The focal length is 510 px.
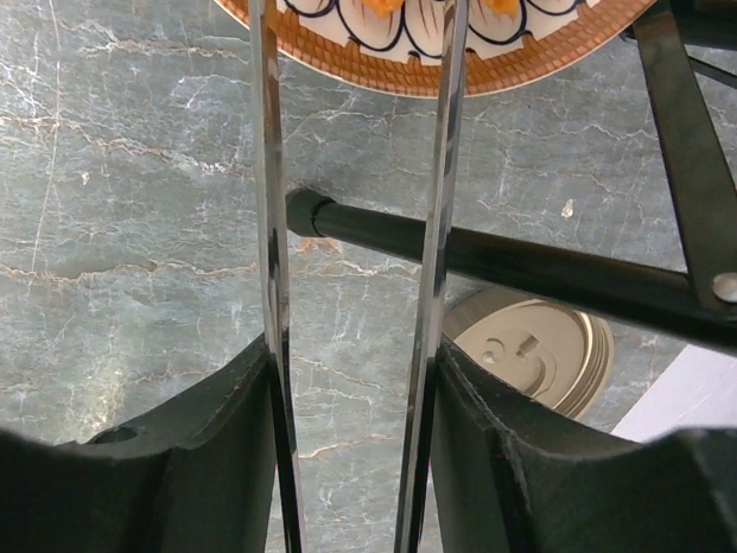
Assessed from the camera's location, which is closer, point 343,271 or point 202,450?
point 202,450

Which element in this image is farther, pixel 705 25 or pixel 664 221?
pixel 664 221

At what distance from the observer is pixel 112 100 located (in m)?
0.18

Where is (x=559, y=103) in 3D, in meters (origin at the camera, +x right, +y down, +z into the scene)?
(0.083, -0.075, 0.225)

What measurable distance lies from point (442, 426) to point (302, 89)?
5.65 inches

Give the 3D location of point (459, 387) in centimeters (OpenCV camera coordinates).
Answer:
(1.7, 2.1, 9.8)

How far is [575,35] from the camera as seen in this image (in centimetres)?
17.6

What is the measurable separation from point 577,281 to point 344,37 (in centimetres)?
10.6

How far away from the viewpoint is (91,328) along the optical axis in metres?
0.22

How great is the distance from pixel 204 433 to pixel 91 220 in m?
0.16

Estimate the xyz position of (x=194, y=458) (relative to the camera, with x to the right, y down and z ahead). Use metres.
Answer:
(-0.020, 0.021, 0.059)

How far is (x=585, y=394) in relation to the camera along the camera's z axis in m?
0.31

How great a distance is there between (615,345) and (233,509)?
295 mm

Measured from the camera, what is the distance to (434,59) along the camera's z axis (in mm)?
172

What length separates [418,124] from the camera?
0.697ft

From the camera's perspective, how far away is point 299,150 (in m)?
0.20

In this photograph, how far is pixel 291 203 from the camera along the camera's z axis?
0.697ft

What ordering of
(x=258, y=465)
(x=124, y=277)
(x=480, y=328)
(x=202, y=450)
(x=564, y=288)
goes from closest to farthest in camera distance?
(x=202, y=450)
(x=258, y=465)
(x=564, y=288)
(x=124, y=277)
(x=480, y=328)

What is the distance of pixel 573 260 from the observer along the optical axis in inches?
4.57

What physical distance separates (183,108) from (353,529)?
282 mm

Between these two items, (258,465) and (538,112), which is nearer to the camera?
(258,465)

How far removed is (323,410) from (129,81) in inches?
7.19

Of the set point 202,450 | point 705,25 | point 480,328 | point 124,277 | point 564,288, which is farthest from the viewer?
point 480,328
